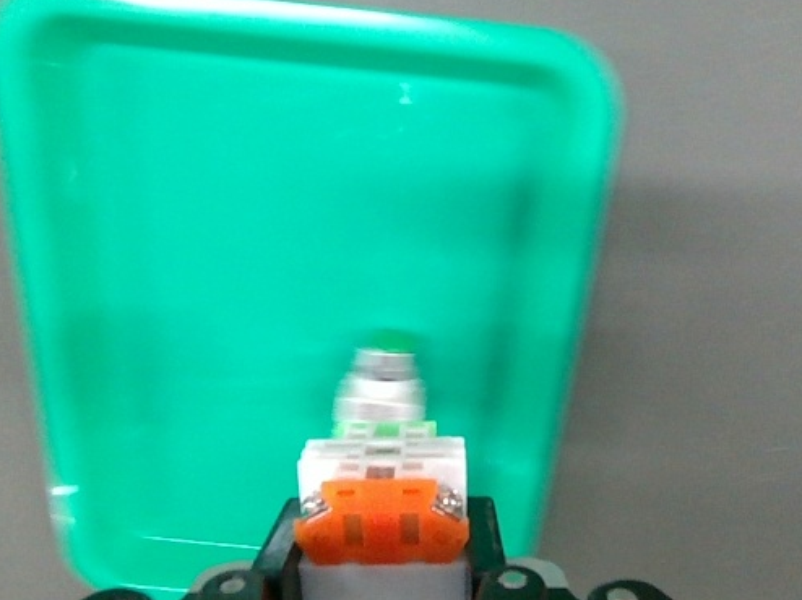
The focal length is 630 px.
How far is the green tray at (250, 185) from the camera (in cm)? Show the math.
Physical size ≈ 26.8 cm
Edge pixels: (18, 279), (577, 338)
Size in the image = √((577 - 18)² + (338 - 279)²) = 562 px
Depth = focal length × physical size / size in the image = 630 × 26.8 / 562 = 30.0 cm
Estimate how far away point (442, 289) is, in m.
0.33
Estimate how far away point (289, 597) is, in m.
0.13
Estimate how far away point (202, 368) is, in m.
0.34
